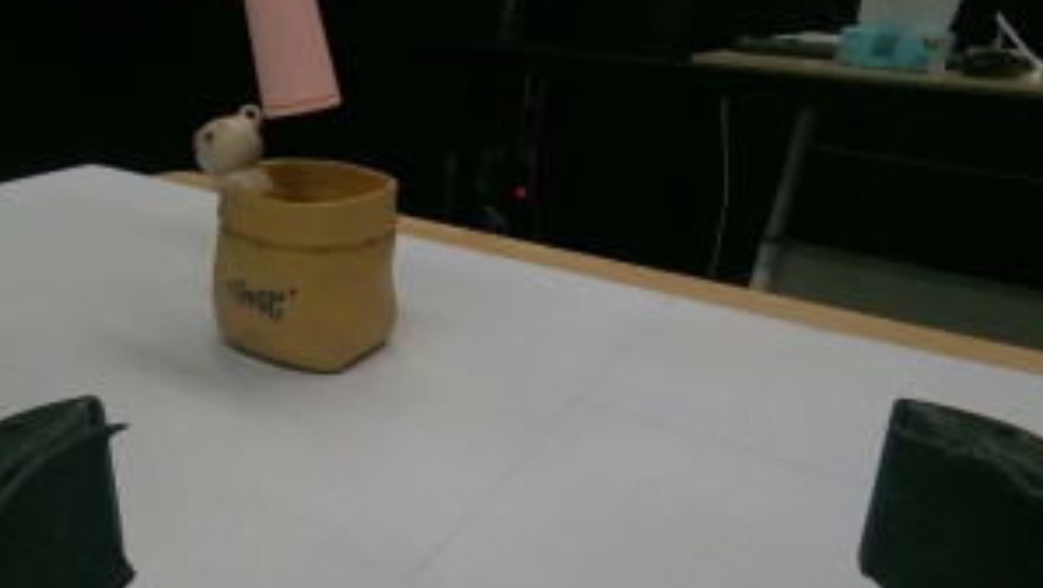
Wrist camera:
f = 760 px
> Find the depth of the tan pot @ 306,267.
About 31.2 cm from the camera.
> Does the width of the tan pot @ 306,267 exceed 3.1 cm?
yes
